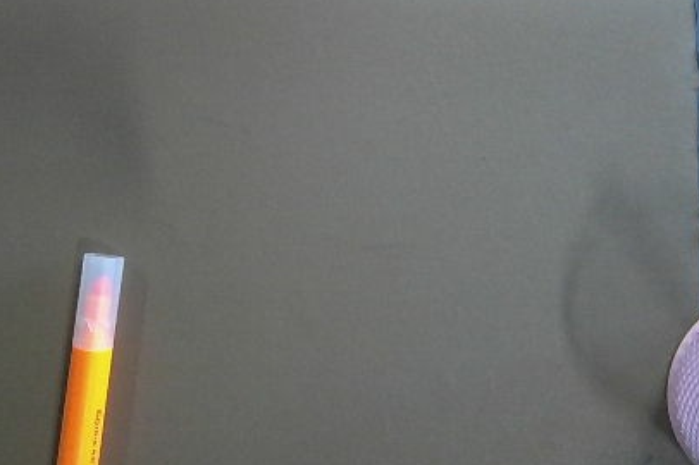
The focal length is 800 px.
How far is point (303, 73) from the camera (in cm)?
33.0
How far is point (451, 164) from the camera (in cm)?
33.4
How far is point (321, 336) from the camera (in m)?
0.33
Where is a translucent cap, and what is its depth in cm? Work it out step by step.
Position in the image: (104, 271)
Edge pixels: (92, 350), (104, 255)
Size in the image = √((104 − 92)² + (350 − 255)²) = 96 px
Real size ≈ 3.7 cm
Distance = focal length × real size ÷ size in the image = 800 × 3.7 ÷ 96 = 30.8 cm
